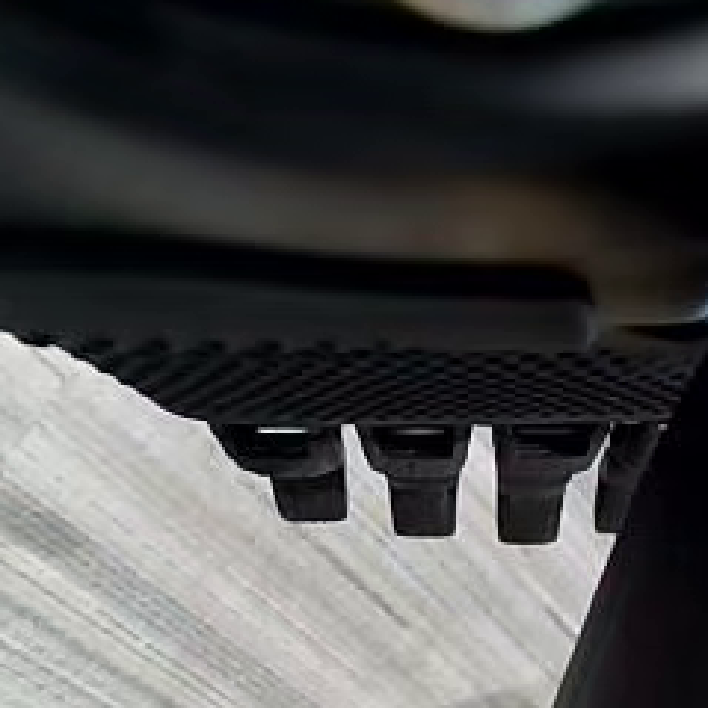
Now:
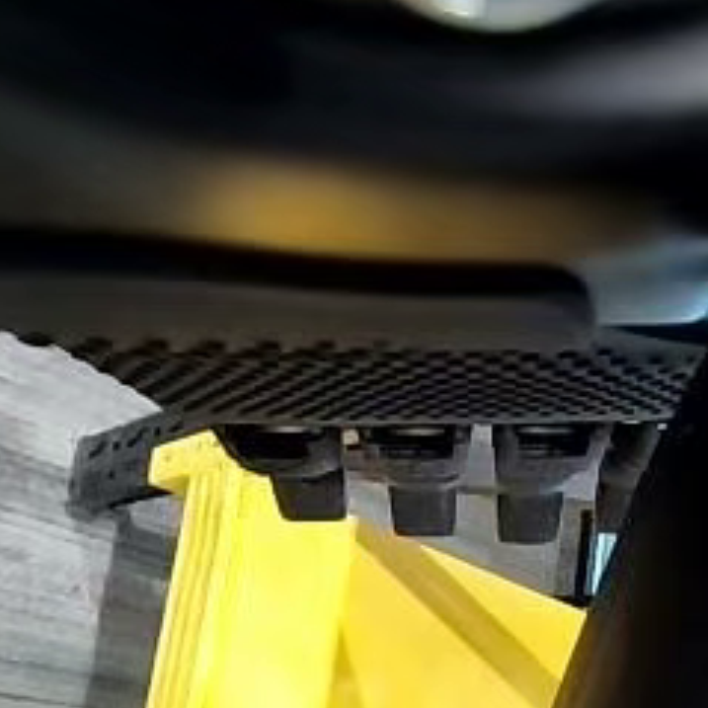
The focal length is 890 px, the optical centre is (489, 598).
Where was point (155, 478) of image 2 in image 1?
out of view
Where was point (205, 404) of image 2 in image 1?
on the gripper
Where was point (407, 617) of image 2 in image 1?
out of view
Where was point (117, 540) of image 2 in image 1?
out of view
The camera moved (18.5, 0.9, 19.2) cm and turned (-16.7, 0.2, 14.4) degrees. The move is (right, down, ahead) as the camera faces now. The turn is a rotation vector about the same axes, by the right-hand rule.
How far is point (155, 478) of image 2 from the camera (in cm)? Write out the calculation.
Match in image 1: out of view, so can't triangulate
Depth by eye ~ 54.6 cm
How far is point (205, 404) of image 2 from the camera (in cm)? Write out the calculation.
Match in image 1: it moves with the camera, so can't triangulate
Depth by eye ~ 10.2 cm
